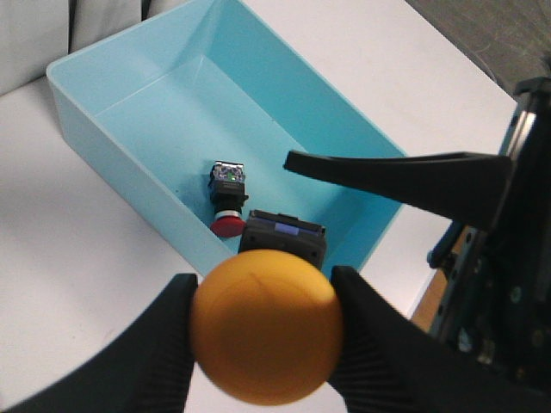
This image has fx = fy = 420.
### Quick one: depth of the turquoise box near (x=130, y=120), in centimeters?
48 cm

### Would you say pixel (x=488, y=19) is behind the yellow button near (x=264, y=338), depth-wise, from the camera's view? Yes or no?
yes

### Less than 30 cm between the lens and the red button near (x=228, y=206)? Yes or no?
no

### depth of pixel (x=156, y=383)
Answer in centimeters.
8 cm

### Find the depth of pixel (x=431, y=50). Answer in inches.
31 in

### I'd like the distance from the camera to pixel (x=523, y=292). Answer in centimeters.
14 cm

